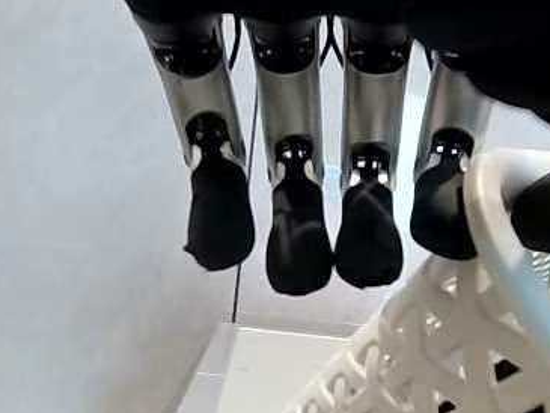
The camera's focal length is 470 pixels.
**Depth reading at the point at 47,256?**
About 73.5 centimeters.

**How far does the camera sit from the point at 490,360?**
About 9.1 centimeters.

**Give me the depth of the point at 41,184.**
About 74.1 centimeters.

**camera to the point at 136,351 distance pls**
About 73.7 centimeters.

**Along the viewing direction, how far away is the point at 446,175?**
About 9.8 centimeters.

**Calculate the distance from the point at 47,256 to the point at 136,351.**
About 18.8 centimeters.

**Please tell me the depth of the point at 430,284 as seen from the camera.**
About 10.7 centimeters.

